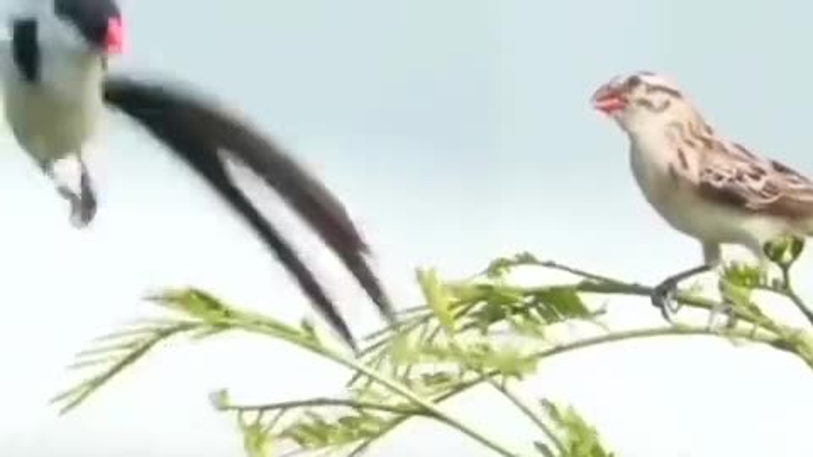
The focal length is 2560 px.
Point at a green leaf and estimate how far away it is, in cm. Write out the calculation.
Pixel: (436, 298)
Edge pixels: (420, 269), (451, 330)
Apparent size = √((451 − 420)² + (330 − 269)²) = 68 px
True size ≈ 3.0 cm
Depth = focal length × true size ÷ apparent size = 2560 × 3.0 ÷ 68 = 112.9 cm
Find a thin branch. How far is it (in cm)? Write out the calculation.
Pixel: (326, 403)
Edge pixels: (221, 407), (434, 415)
Apparent size = √((434 − 221)² + (415 − 407)²) = 213 px
True size ≈ 9.5 cm
Depth = focal length × true size ÷ apparent size = 2560 × 9.5 ÷ 213 = 114.2 cm
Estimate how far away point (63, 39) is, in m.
1.209
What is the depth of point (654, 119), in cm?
141.8
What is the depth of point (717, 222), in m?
1.395
